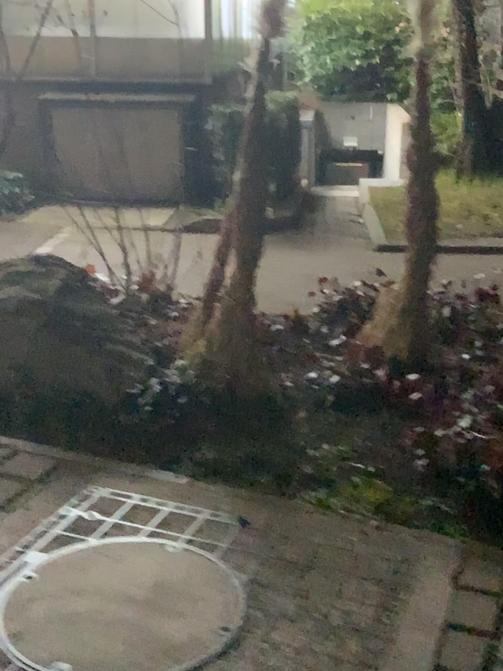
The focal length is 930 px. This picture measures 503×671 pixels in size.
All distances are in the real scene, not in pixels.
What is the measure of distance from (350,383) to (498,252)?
4.36ft

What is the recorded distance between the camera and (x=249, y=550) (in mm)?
2883

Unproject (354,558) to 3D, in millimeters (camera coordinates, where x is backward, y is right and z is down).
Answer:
(-2848, 310, 671)

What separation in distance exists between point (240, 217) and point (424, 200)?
909 millimetres

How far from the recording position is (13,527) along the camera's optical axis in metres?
2.94

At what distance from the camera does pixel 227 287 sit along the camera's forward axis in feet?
12.1

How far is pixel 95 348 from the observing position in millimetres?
3793

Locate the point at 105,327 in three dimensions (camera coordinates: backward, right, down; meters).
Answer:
(-3.88, -0.61, -0.04)

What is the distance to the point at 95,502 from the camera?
3.12 meters

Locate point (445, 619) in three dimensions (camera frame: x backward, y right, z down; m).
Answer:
(-2.57, 0.53, 0.77)

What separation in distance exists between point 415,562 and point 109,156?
2.63 m

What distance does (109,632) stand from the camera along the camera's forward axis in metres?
2.45

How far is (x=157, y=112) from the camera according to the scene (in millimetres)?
4626

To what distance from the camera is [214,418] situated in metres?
3.72

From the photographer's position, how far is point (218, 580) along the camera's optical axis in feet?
8.86
